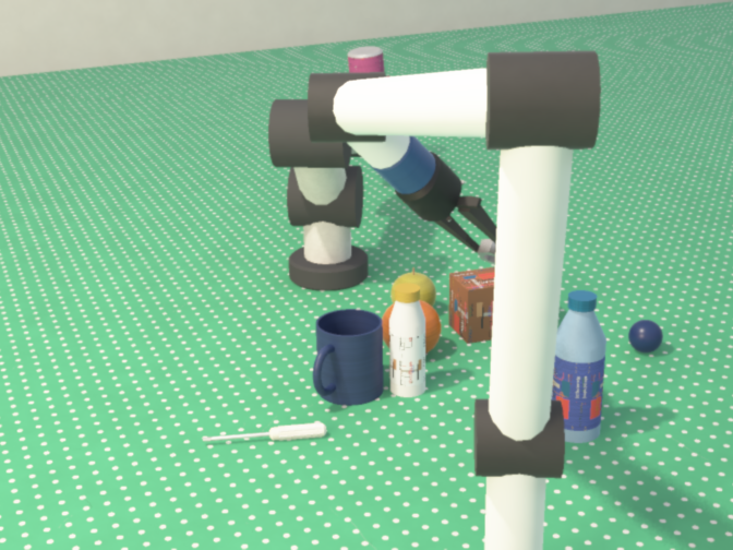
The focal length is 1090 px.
The distance between the lens and pixel (593,90) is 679 mm.
The camera is separated from the screwdriver at pixel (281,432) by 1210 mm.
Pixel (540,477) lies at roughly 875 mm from the camera.
From the lens, the mug at pixel (349,357) is about 1266 mm away.
The depth gap between the bottle at pixel (580,368) and the farther ball at pixel (645,336) is 214 mm.
